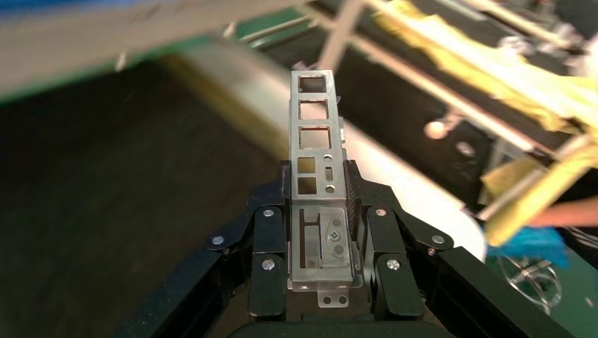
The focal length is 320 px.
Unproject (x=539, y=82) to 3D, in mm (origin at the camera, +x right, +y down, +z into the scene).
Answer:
(601, -217, 802)

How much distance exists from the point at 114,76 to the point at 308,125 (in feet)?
1.071

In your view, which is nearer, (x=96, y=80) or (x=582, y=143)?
(x=96, y=80)

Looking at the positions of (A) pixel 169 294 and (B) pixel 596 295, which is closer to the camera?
(A) pixel 169 294

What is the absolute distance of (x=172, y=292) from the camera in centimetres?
8.7

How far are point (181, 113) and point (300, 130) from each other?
263 millimetres

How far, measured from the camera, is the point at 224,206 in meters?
0.342

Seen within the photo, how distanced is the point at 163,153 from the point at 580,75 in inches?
54.44

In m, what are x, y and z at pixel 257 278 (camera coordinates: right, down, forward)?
(-0.012, 0.031, 0.092)

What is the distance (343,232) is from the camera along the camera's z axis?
0.479 feet

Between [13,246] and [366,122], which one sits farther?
[366,122]

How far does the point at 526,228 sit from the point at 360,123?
641 mm

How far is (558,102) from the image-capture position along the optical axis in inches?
29.39

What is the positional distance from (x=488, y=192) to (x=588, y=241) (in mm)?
365

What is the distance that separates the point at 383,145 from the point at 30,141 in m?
1.056

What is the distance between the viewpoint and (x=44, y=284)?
25.2 cm

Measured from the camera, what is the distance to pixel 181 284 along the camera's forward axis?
3.53 inches

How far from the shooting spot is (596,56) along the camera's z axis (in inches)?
49.20

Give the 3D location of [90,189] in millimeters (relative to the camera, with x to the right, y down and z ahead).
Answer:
(-199, 19, 307)

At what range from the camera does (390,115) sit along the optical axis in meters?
1.325

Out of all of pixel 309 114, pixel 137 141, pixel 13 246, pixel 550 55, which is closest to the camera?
pixel 309 114

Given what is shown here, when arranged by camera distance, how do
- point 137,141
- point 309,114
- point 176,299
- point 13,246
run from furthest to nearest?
point 137,141, point 13,246, point 309,114, point 176,299

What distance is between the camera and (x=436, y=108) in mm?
1481
